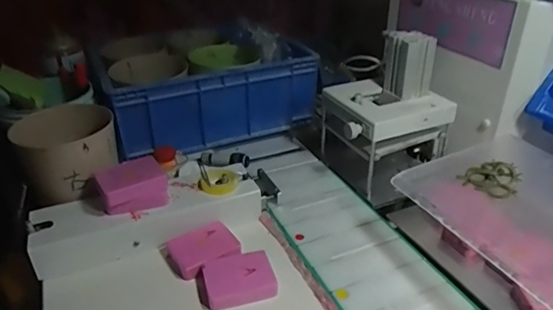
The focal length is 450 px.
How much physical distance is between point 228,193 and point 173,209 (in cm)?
6.8

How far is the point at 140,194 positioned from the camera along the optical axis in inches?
19.50

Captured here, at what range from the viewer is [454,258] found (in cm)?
50.2

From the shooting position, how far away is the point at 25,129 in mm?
565

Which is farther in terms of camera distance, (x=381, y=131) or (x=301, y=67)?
(x=301, y=67)

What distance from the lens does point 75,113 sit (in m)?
0.57

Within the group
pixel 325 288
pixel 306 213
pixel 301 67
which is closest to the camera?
pixel 325 288

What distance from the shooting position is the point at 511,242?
0.42 meters

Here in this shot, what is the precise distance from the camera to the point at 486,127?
56.7cm

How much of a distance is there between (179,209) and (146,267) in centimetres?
7.2

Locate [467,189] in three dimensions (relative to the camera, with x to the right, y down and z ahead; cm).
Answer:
(18.5, 3.3, 43.5)

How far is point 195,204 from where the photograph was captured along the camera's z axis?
51.8cm

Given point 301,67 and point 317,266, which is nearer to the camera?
point 317,266

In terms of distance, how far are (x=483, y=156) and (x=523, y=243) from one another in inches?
4.22

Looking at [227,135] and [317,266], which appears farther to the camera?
[227,135]

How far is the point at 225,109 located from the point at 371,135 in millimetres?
247

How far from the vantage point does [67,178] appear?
1.651 ft

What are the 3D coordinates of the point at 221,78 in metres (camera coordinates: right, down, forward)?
(-0.080, -0.111, 0.651)

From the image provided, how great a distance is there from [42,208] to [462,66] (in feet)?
1.84

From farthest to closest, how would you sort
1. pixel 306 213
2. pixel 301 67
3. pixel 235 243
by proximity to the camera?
pixel 301 67
pixel 306 213
pixel 235 243

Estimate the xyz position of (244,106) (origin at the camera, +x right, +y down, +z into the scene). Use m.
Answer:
(-0.050, -0.076, 0.706)

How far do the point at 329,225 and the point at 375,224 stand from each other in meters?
0.06

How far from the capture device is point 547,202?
41.4 centimetres
